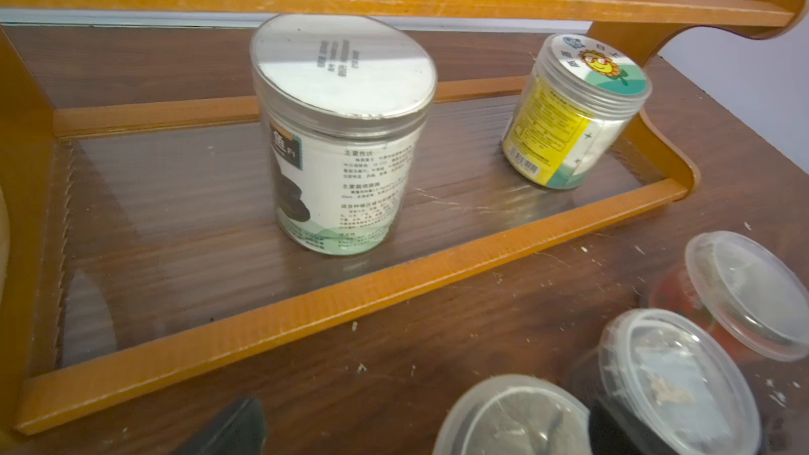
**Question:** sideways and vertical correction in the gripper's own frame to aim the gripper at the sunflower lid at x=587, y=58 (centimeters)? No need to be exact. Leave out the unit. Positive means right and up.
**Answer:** 12, 7

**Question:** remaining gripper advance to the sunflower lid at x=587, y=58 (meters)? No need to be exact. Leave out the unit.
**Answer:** 0.21

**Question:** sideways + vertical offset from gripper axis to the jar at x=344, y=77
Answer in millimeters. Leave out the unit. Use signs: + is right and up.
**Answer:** -34, 67

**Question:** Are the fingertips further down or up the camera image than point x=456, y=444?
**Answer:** up

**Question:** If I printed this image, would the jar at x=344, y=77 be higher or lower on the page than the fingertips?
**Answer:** higher

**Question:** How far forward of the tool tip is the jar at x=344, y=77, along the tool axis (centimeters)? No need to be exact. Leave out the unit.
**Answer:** 10

